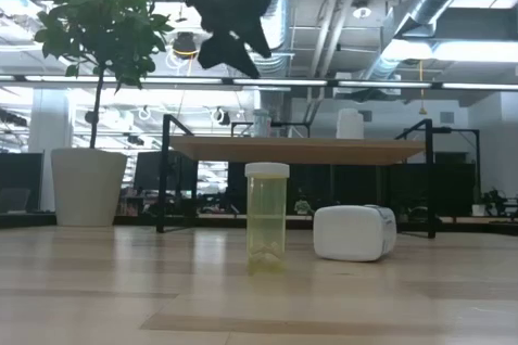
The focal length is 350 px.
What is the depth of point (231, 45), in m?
0.517
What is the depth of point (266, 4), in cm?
52.8
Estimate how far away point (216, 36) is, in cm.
51.4
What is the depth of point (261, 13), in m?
0.543
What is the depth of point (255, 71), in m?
0.509
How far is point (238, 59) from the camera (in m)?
0.509
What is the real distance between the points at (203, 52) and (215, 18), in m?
0.052
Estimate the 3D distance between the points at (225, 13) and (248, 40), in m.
0.042
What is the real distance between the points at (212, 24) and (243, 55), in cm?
6.0
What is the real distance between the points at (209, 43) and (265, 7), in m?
0.103
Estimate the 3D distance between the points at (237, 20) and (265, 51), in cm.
5.2
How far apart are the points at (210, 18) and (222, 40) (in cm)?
3.8
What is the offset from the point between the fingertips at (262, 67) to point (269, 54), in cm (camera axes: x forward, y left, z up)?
-2.2, -1.1, 1.0
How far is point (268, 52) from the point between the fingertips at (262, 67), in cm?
2.7
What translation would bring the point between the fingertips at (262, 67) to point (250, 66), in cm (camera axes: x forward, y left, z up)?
2.1, 1.8, 0.8
